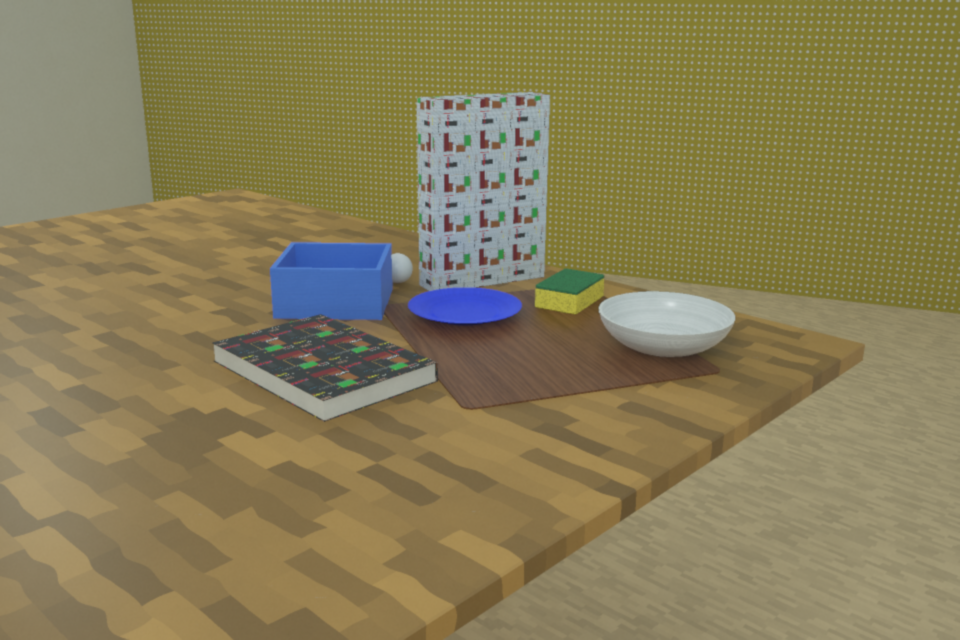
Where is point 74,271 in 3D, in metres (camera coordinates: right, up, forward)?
(-0.699, 0.084, 1.609)

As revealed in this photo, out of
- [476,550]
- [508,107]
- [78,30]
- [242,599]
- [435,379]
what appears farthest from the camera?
[78,30]

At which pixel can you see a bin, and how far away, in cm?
(332, 284), 136.7 cm

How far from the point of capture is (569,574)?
7.160 ft

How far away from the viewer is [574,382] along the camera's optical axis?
1160mm

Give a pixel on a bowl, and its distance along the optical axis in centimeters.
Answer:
[668,320], 133.7 centimeters

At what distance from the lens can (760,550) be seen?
228.3 cm

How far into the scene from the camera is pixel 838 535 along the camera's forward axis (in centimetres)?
234.9

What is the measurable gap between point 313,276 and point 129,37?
4322mm

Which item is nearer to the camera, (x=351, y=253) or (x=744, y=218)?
(x=351, y=253)

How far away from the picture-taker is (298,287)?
4.493 ft

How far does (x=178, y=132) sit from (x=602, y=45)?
245.2cm

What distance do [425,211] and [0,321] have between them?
64.9 cm

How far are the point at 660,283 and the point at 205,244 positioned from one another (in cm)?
294.4

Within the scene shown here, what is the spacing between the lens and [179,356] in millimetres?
1239

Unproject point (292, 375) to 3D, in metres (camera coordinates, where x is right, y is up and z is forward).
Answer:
(-0.223, -0.066, 1.112)

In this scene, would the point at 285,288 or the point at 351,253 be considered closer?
the point at 285,288

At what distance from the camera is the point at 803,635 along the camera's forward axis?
198.1 centimetres

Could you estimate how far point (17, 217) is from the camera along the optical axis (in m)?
4.53
